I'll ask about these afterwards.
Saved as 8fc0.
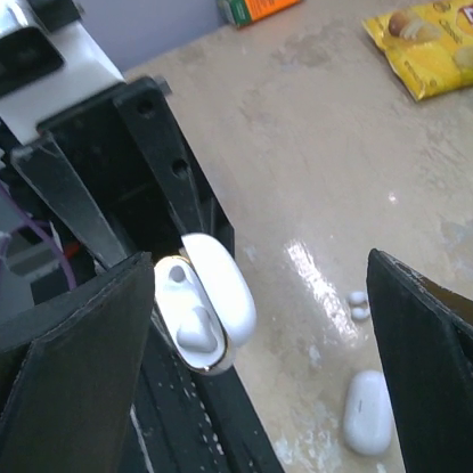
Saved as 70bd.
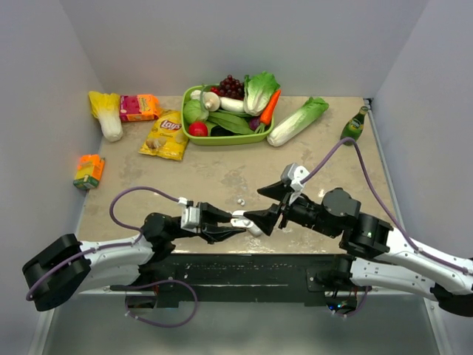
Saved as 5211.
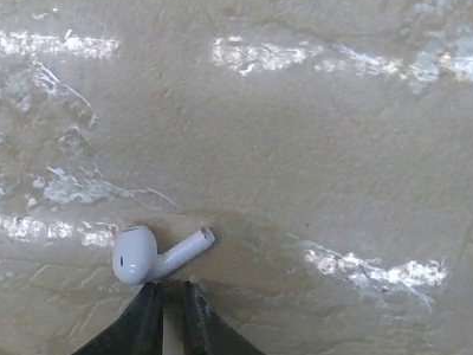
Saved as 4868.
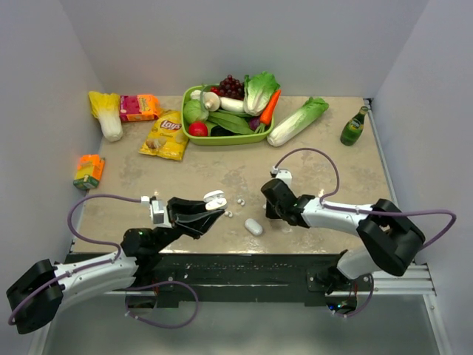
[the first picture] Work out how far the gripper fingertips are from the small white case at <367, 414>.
28.2 cm.
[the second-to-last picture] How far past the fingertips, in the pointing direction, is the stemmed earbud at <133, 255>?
0.6 cm.
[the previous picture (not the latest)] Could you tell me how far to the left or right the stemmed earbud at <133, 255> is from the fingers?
1.2 cm left.
